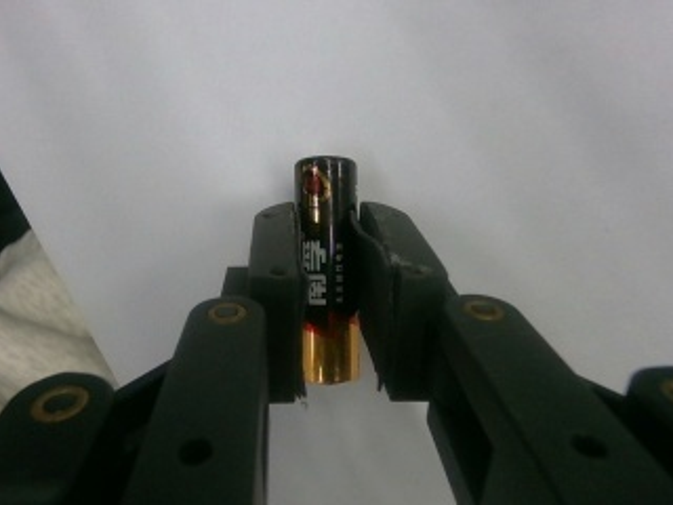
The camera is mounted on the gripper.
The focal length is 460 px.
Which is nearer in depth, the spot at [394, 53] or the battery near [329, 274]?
The battery near [329, 274]
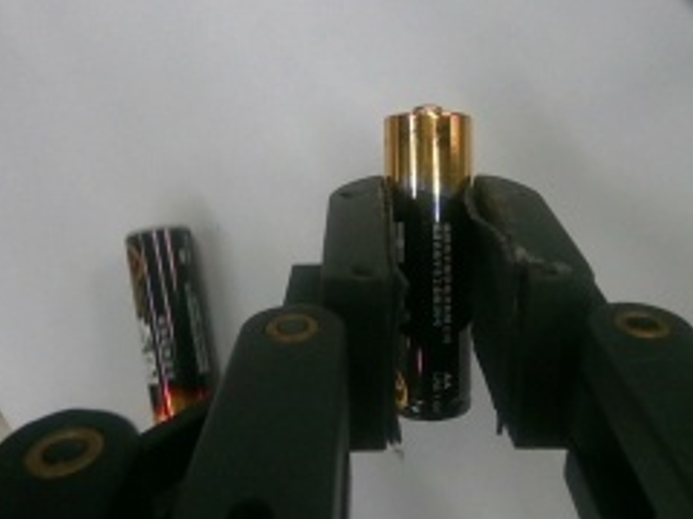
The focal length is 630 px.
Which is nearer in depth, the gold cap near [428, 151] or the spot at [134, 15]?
The gold cap near [428, 151]
